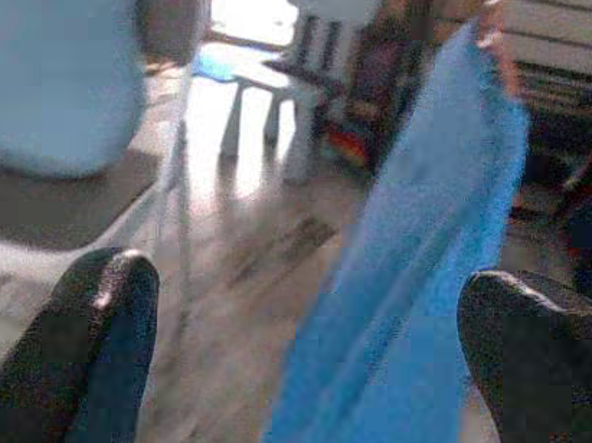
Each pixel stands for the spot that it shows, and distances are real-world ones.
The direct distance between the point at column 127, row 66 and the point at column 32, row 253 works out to 0.298 m.
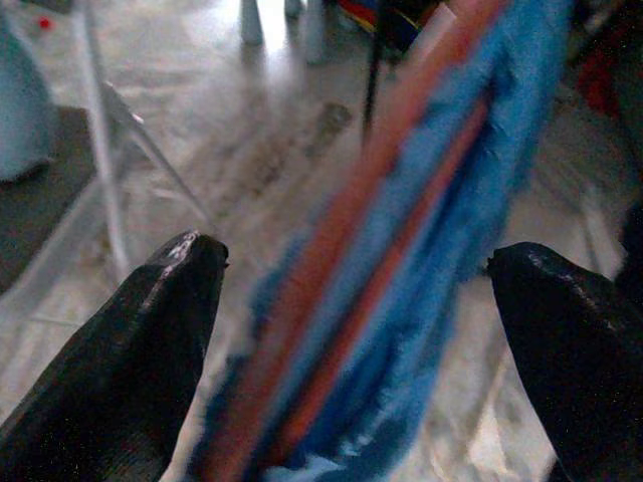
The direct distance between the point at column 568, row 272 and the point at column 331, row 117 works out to 1.119 m.
